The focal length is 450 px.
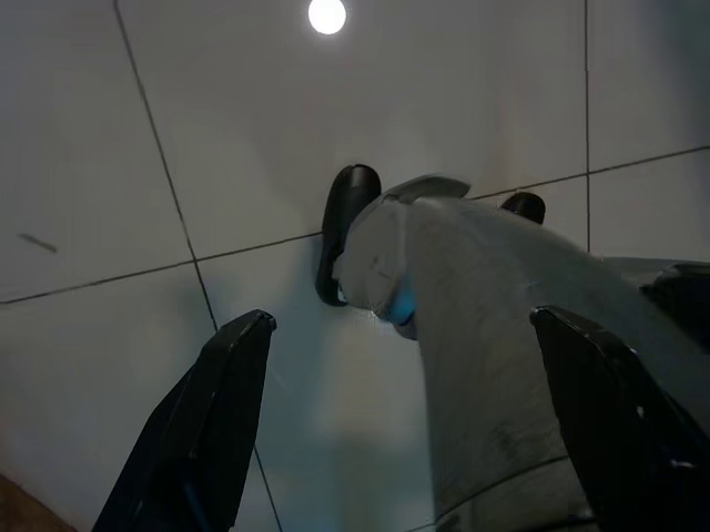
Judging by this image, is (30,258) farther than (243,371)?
Yes

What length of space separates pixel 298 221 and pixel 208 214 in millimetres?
120

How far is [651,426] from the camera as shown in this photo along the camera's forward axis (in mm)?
70

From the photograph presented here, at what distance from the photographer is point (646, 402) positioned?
0.073 meters

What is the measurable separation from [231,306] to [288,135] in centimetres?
25.2

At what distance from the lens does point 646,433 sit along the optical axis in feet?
0.229

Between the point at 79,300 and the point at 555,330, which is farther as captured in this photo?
the point at 79,300

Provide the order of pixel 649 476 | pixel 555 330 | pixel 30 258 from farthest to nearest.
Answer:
pixel 30 258
pixel 555 330
pixel 649 476

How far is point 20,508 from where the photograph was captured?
61.9cm

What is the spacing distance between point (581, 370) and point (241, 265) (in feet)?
1.918

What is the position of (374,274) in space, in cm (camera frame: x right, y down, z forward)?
(1.1, 0.7, 34.0)

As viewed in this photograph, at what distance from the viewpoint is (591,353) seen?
8.7 centimetres

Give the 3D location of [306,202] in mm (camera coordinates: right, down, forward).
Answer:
(-72, -86, 615)

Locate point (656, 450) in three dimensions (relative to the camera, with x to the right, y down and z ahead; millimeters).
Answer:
(45, 28, 68)

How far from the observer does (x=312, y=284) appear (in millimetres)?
663

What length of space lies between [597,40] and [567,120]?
0.382 feet

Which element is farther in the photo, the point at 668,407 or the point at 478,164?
the point at 478,164

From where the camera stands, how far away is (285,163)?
0.599 metres

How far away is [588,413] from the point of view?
0.280ft

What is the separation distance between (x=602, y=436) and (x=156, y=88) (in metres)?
0.606

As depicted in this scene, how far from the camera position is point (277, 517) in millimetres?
776

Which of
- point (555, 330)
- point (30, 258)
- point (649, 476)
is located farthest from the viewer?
point (30, 258)

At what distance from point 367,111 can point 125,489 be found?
58.7cm
